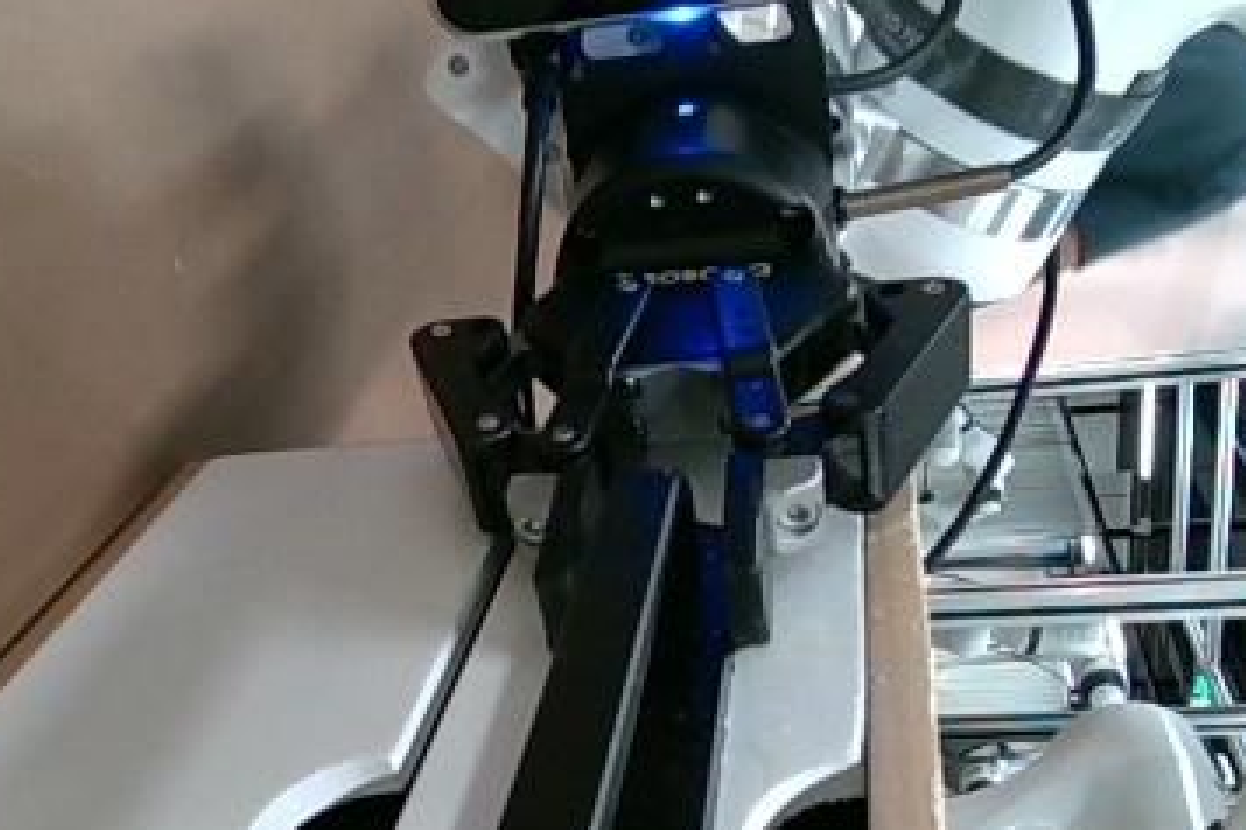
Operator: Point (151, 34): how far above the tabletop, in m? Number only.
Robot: 0.000
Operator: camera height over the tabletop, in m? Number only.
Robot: 0.203
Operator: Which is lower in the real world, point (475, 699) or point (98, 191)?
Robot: point (98, 191)
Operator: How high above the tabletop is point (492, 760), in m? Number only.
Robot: 0.129
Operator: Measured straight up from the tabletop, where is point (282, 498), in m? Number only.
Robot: 0.045
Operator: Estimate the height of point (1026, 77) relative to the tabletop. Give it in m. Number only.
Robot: 0.254
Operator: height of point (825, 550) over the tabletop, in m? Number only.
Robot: 0.190
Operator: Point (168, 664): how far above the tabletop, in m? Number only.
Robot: 0.048
